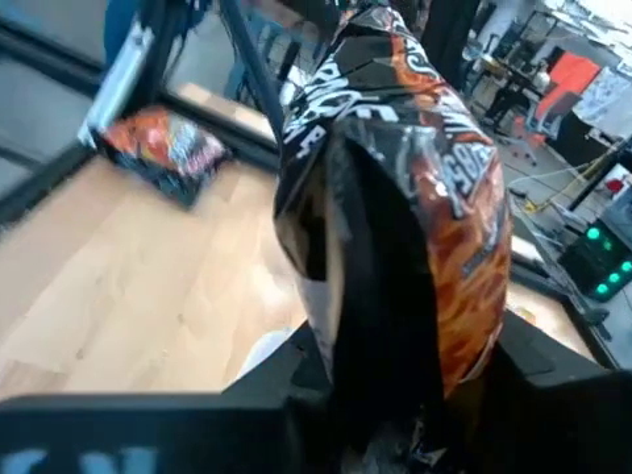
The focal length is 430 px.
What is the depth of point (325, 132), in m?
0.06
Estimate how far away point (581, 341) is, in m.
0.66
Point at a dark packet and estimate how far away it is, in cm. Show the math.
Pixel: (154, 142)
Edge pixels: (119, 121), (210, 178)
Span in the image = sqrt((210 - 119)**2 + (178 - 121)**2) = 107 px
True span ~ 11.3 cm
Depth = focal length * true span / span in the image = 430 * 11.3 / 107 = 45.4 cm
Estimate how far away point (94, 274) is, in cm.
33.5
